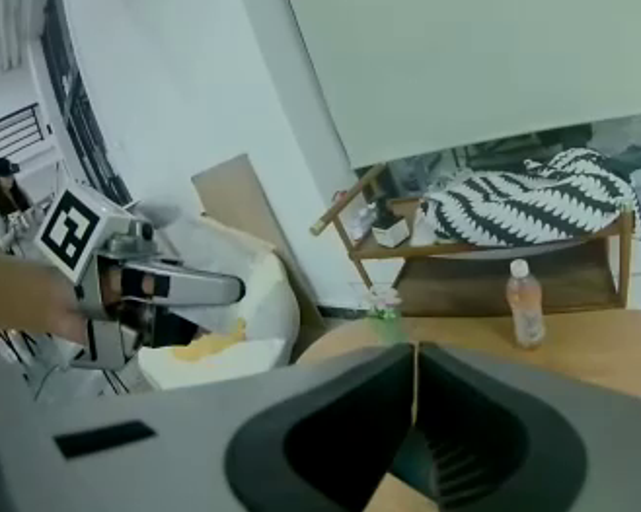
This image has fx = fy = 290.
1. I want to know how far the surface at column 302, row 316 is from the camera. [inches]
69.0
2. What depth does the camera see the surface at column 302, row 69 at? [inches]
42.7
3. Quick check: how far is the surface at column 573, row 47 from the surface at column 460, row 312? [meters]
0.850
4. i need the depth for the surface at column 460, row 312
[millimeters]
720
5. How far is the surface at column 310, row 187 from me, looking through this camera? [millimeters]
1206
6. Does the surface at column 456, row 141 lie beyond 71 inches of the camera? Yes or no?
No.
